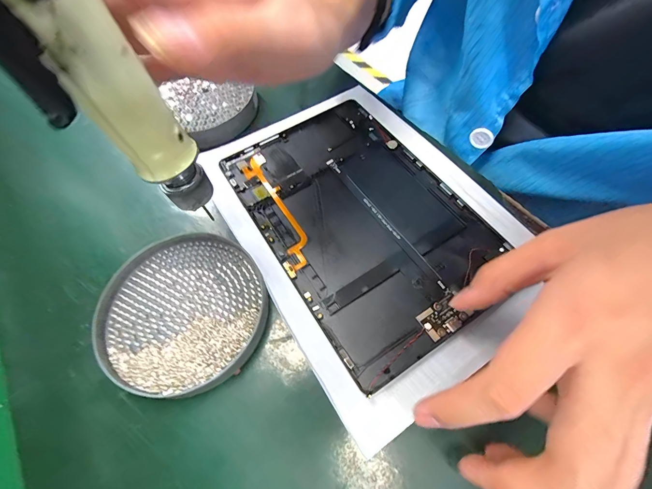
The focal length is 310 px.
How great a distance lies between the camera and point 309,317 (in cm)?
22.5

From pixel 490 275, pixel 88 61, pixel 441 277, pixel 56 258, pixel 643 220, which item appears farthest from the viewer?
pixel 56 258

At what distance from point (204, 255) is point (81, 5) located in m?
0.167

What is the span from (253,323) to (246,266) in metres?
0.046

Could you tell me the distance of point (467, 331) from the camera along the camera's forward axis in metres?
0.216

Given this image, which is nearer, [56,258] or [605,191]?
[605,191]

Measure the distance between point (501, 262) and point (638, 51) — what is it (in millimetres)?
149

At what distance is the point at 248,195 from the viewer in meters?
0.281

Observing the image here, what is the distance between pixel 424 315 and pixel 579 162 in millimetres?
160

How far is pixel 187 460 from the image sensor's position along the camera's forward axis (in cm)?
18.7

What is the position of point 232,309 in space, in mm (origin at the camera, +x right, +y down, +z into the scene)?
(-68, 47, 225)

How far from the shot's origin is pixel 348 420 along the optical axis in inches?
7.43

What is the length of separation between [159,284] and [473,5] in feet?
0.992

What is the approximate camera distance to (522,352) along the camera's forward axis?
0.440ft

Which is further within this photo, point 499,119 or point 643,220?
point 499,119

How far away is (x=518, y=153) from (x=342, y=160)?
152 millimetres

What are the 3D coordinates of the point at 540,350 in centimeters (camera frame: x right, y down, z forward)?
(8.9, 4.4, 13.0)

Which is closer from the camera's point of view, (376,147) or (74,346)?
(74,346)

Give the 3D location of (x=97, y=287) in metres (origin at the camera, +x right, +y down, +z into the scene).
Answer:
(-0.181, 0.034, 0.248)

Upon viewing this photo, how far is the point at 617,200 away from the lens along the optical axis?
0.221m

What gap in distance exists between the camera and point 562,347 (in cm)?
12.8

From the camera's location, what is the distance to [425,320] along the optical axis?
0.220 metres

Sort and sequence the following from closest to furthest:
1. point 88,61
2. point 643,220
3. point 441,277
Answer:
point 88,61 → point 643,220 → point 441,277
